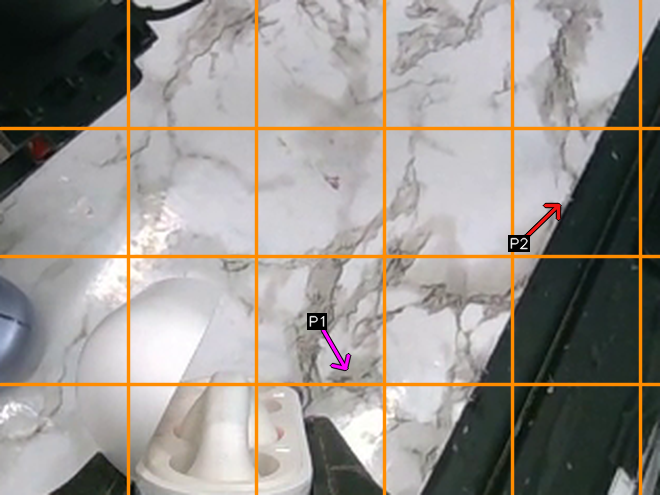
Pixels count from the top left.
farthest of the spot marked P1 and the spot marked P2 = the spot marked P2
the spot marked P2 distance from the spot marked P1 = 160 mm
